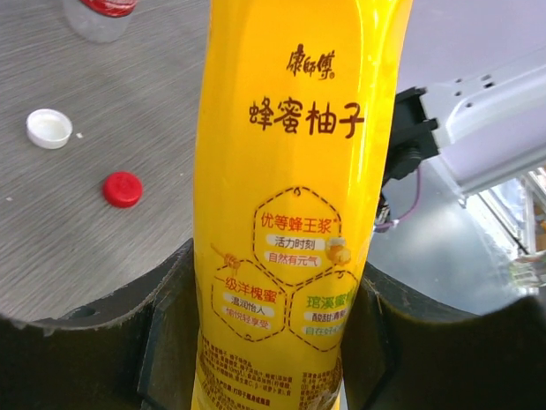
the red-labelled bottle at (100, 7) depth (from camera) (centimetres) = 31.8
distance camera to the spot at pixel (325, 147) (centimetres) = 7.7
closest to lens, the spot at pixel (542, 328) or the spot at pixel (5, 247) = spot at pixel (542, 328)
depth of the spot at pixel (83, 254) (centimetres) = 27.2
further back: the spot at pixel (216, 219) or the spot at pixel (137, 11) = spot at pixel (137, 11)
